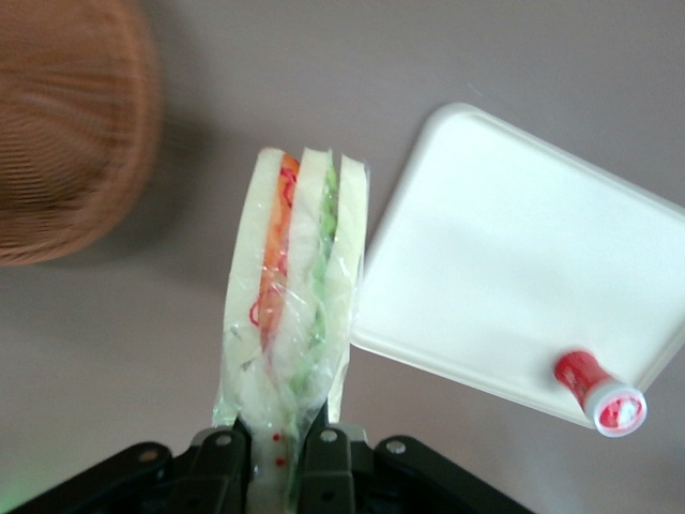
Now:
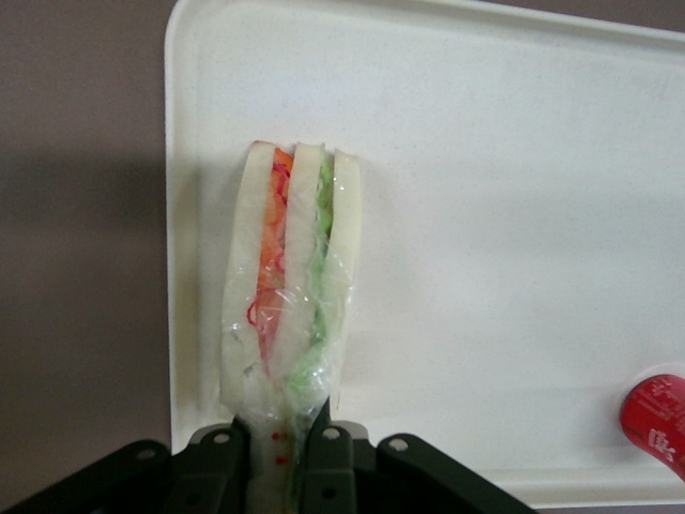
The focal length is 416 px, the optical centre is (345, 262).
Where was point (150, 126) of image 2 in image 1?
[404, 156]
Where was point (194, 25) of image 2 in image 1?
[443, 122]
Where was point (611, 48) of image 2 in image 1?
[615, 189]
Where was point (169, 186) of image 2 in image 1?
[400, 185]
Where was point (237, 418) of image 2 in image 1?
on the gripper
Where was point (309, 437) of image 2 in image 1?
on the gripper
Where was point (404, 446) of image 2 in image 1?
on the gripper
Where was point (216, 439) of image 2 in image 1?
on the gripper
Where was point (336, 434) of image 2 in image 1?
on the gripper
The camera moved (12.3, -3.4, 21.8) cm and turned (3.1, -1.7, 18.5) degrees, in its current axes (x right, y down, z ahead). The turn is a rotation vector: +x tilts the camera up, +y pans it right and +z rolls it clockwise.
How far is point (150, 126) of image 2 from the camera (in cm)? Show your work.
Match in image 1: (404, 156)
Lens distortion: small
Corrected for the turn = (404, 156) rotated by (-3.1, 1.7, -18.5) degrees = (383, 164)
Disparity in x = 383 - 150 = 233 px
Pixels from centre = 383 - 345 = 38 px
Depth = (focal length × move right - pixels from centre × move ahead) / disparity = (416 × 12.3 - 38 × 21.8) / 233 = (5116.8 - 828.4) / 233 = 4288.4 / 233 = 18.4 cm
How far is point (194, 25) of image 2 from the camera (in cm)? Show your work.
Match in image 1: (443, 122)
Lens distortion: small
Corrected for the turn = (443, 122) rotated by (-3.1, 1.7, -18.5) degrees = (409, 120)
Disparity in x = 409 - 194 = 215 px
Pixels from centre = 409 - 345 = 64 px
Depth = (focal length × move right - pixels from centre × move ahead) / disparity = (416 × 12.3 - 64 × 21.8) / 215 = (5116.8 - 1395.2) / 215 = 3721.6 / 215 = 17.3 cm
